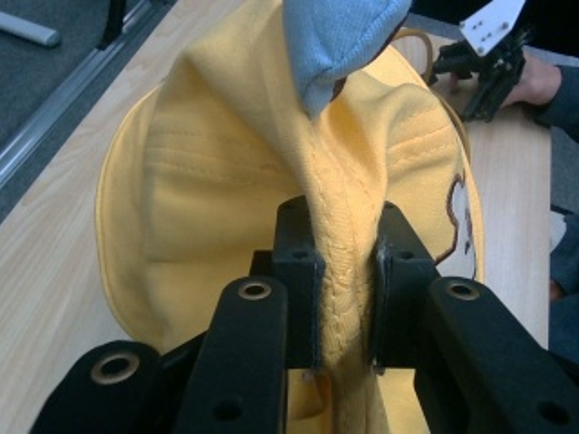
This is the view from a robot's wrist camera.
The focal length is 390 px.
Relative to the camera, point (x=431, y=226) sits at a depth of 13.5 cm.
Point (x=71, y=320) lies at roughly 39.6 cm from the camera.
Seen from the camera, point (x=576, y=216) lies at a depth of 54.2 cm.
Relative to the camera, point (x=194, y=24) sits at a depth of 62.5 cm.
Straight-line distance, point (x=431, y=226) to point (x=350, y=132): 5.1 cm.
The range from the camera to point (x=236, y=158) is 14.3 cm.
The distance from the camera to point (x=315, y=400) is 9.0 cm.
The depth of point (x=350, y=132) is 10.6 cm.
